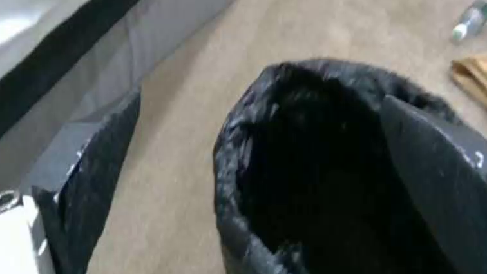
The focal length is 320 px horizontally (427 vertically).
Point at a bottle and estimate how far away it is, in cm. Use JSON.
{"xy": [478, 13], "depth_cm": 92.8}
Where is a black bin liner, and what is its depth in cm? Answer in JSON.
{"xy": [323, 231], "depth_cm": 46.1}
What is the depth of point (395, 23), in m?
0.981
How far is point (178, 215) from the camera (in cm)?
55.9
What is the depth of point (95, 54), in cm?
61.8
